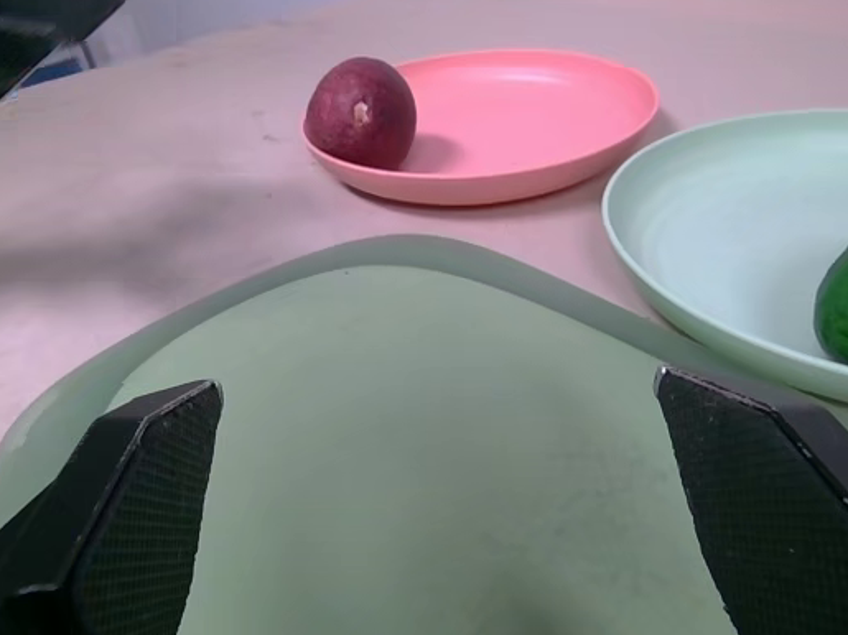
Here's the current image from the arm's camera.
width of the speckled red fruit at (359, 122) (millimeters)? Approx. 56 mm
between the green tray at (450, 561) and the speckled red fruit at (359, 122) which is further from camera The speckled red fruit
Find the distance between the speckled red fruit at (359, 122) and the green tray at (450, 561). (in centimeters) Approx. 23.5 cm
